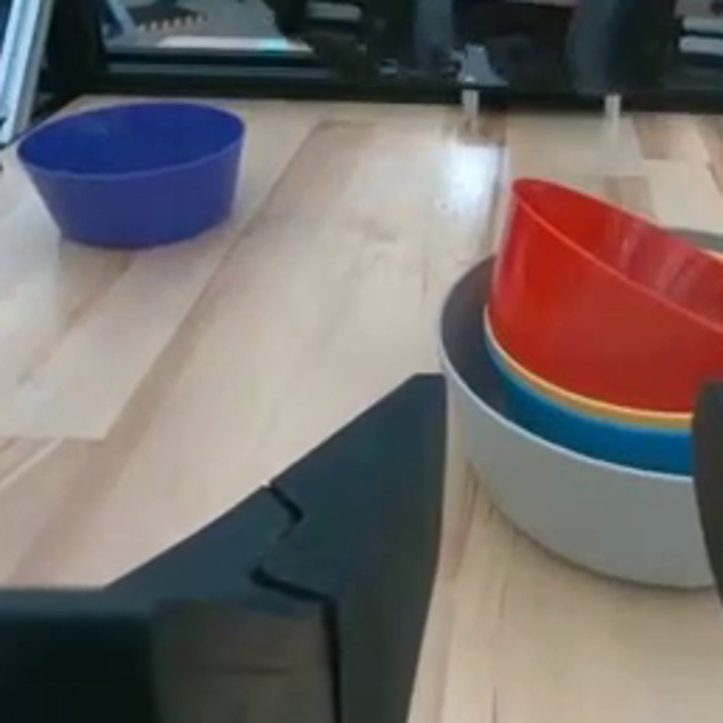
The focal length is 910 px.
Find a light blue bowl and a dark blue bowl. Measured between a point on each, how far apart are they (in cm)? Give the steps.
Light blue bowl: pixel (637, 446), depth: about 25.1 cm
Dark blue bowl: pixel (147, 141), depth: about 53.7 cm
Offset across the image: about 27.5 cm
Depth offset = 53.7 - 25.1 = 28.6 cm
Distance = sqrt(offset across the image^2 + depth offset^2) = sqrt(27.5^2 + 28.6^2) = 39.7 cm
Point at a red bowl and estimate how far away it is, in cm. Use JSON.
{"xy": [631, 318], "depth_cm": 24.5}
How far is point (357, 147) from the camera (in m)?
0.608
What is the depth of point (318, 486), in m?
0.074
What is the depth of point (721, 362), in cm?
24.3
